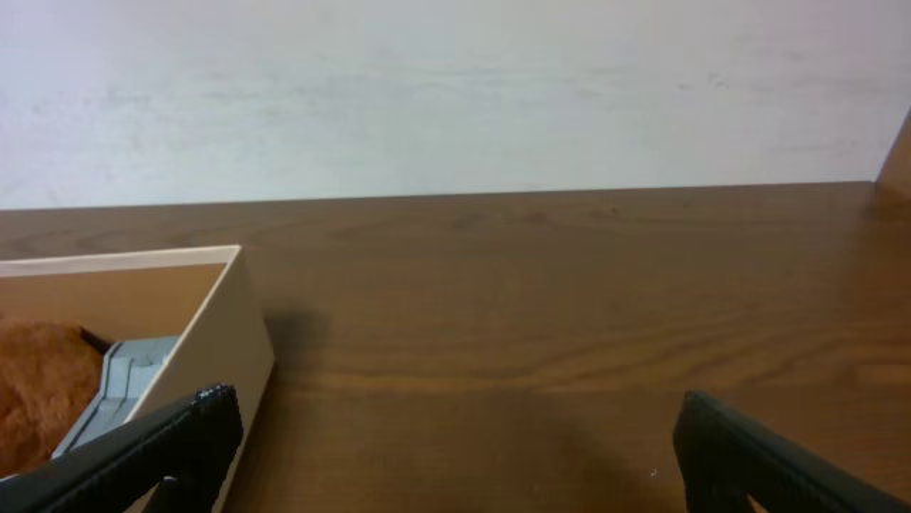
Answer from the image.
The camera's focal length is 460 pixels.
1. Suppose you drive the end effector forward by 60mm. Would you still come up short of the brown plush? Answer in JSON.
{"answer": true}
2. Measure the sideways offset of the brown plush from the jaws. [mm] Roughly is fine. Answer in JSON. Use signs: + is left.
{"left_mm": 222}
